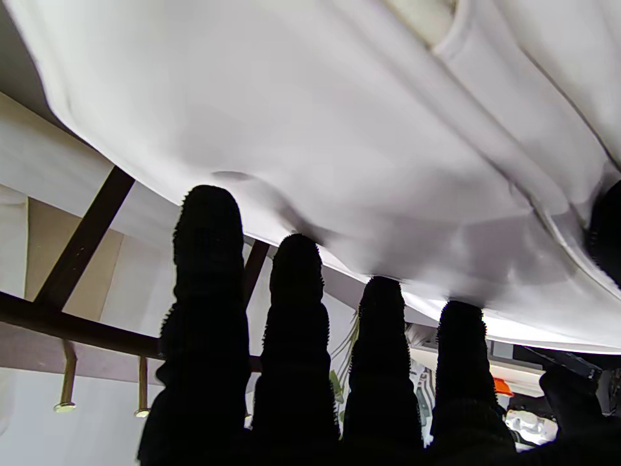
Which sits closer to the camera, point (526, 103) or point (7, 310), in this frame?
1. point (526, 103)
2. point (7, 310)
1.
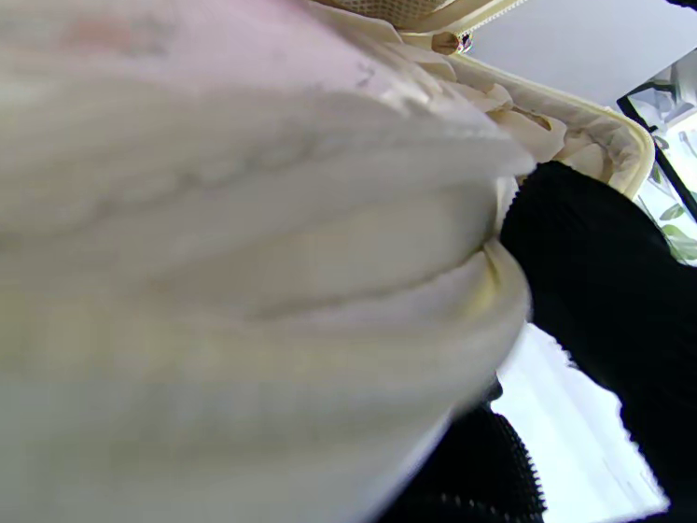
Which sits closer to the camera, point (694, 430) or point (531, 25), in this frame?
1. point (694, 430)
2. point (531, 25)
1.
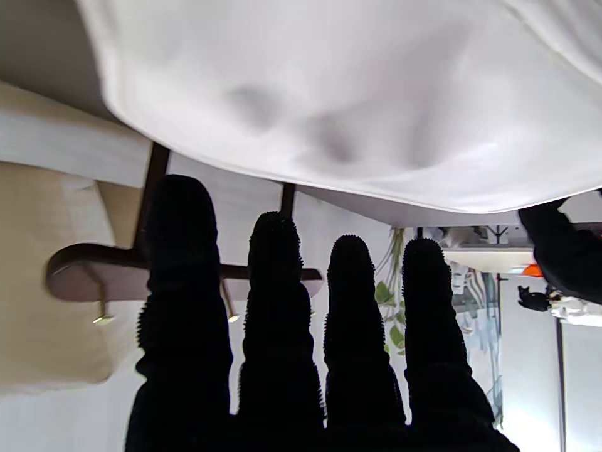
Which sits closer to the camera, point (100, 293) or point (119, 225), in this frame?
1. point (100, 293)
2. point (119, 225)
1.
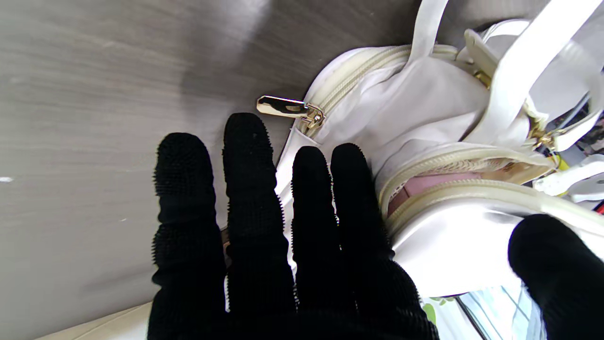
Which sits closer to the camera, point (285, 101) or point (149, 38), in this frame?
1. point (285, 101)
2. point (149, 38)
2.
